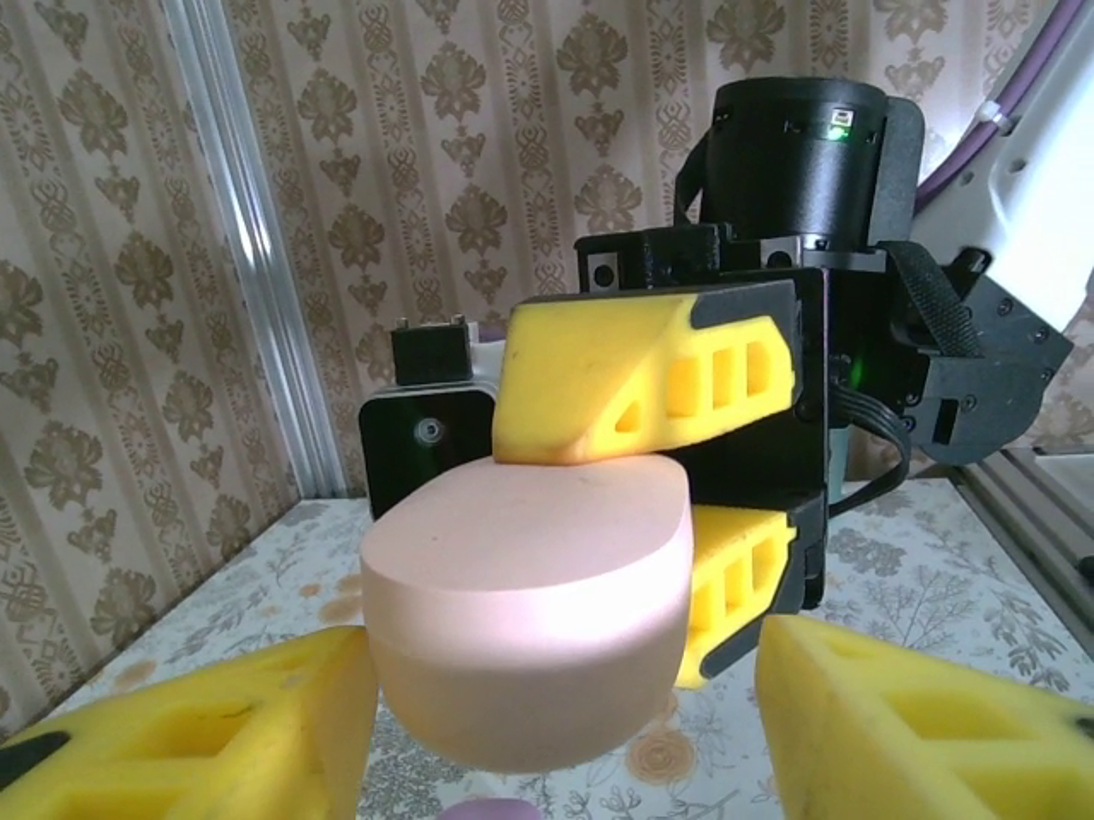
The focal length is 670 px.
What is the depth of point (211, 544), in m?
0.678
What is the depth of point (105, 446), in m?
0.568
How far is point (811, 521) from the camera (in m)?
0.148
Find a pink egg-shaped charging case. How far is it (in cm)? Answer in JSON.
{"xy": [525, 590], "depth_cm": 6.5}
